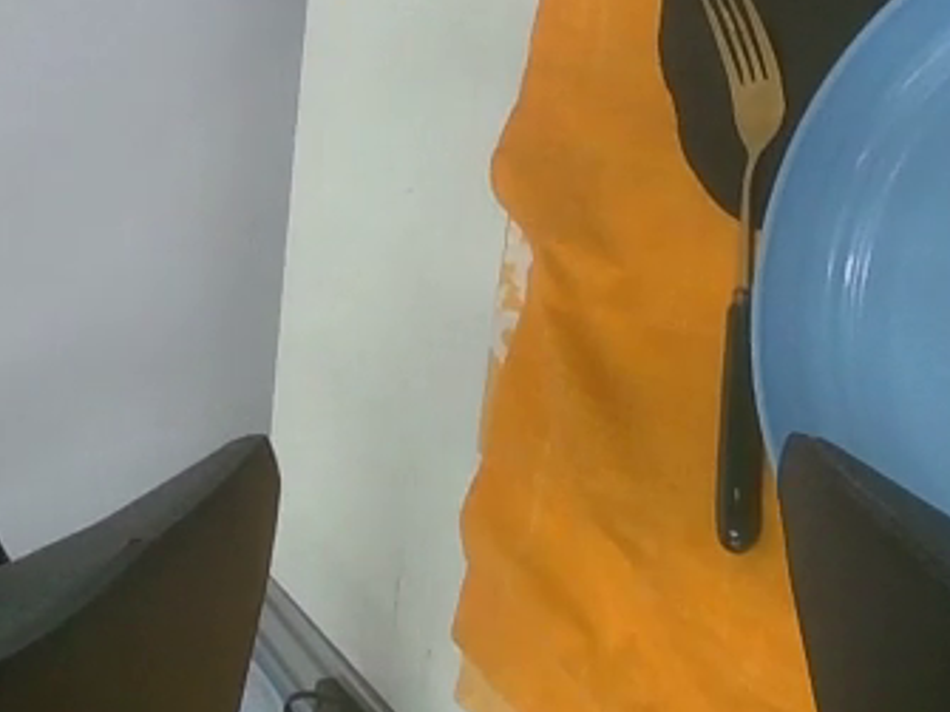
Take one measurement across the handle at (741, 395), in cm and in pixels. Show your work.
Physical span ≈ 8.7 cm
Endpoints: (741, 290), (741, 551)
Span in the image = 551 − 290 = 261 px
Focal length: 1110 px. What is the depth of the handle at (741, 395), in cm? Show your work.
Depth = focal length × physical span ÷ span in the image = 1110 × 8.7 ÷ 261 = 37.0 cm
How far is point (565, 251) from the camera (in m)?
0.444
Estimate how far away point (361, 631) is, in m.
0.638
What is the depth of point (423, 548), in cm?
57.3
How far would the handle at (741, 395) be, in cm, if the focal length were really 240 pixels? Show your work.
Depth = focal length × physical span ÷ span in the image = 240 × 8.7 ÷ 261 = 8.0 cm
